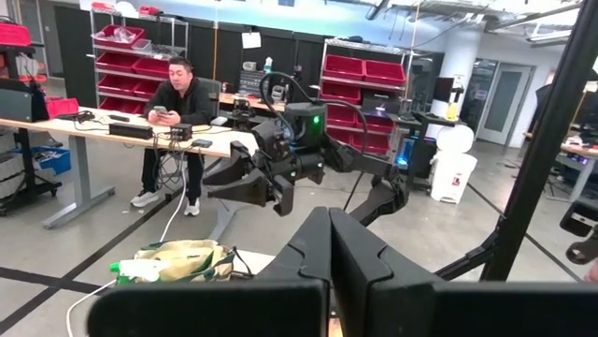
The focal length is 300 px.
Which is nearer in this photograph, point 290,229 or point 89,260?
point 89,260

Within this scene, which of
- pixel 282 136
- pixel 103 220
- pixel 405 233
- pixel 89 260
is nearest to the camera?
pixel 282 136

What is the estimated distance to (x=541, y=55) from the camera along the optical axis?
5082 millimetres

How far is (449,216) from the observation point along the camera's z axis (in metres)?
3.384

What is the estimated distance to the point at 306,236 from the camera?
0.264 feet

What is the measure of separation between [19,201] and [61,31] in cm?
345.8

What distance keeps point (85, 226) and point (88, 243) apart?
26.7cm

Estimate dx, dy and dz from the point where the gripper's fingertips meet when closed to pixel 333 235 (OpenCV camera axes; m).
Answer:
(-0.001, -0.001, -0.025)

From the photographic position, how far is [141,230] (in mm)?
2372

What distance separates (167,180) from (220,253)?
2546mm

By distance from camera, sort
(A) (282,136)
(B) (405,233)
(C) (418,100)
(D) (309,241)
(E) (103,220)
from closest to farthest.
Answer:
(D) (309,241), (A) (282,136), (E) (103,220), (B) (405,233), (C) (418,100)

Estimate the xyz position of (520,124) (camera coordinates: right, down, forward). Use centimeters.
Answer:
(396.9, -85.2, 541.3)

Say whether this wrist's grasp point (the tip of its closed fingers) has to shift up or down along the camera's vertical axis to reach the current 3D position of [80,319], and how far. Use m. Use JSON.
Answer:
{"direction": "down", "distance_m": 0.743}

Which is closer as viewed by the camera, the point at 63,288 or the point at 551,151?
the point at 551,151

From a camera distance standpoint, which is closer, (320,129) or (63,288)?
(320,129)

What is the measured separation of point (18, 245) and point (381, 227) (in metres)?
2.840

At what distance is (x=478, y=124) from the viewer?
5.501 m

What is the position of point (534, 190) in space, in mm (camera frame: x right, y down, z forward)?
(424, 35, 544)

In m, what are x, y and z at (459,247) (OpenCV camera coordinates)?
(1.459, 0.705, 2.778)

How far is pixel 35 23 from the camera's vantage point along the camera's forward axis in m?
4.613

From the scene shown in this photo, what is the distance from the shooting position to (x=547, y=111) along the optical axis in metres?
0.512

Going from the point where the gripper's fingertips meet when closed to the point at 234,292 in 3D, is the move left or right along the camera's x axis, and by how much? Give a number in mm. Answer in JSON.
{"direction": "left", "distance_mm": 18}

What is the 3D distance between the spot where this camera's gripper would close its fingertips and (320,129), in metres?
0.426

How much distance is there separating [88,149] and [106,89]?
1.213m

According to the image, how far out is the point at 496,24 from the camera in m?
4.909

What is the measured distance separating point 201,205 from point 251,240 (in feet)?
2.345

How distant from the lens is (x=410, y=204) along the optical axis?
3588mm
